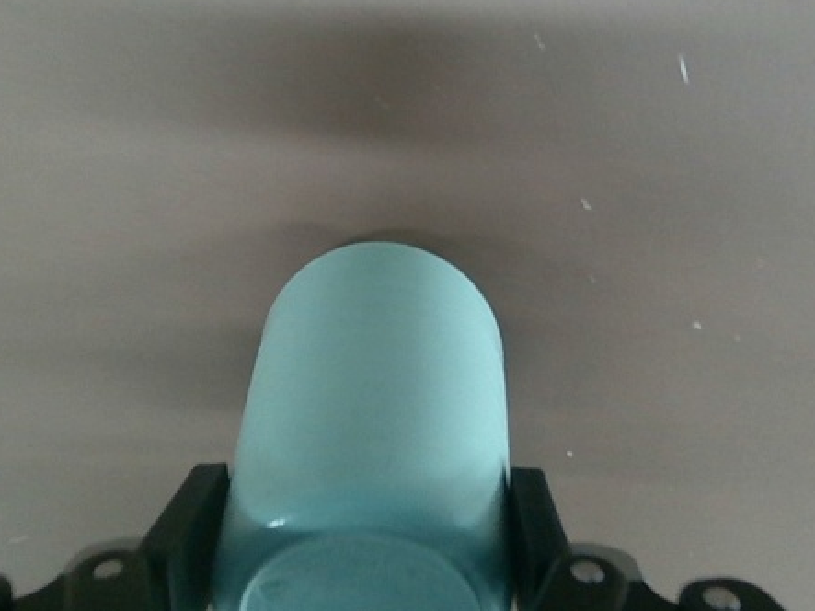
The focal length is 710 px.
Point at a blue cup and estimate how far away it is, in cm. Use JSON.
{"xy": [361, 562], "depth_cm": 12.7}
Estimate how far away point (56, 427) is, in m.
0.235
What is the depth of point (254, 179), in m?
0.205
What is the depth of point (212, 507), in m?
0.142
